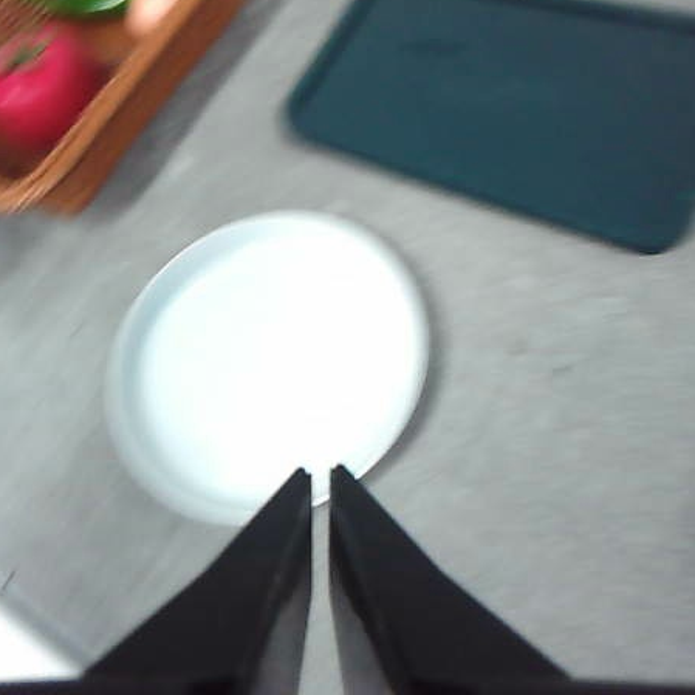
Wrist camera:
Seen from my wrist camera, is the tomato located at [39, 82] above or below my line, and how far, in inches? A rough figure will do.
2 inches up
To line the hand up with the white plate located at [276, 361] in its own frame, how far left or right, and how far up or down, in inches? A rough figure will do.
1 inch to the left; 4 inches down
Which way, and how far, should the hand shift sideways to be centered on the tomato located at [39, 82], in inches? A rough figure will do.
7 inches to the left
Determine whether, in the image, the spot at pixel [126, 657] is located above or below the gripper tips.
below
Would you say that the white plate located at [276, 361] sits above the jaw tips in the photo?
yes
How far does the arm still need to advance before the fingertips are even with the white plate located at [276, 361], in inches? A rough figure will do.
10 inches
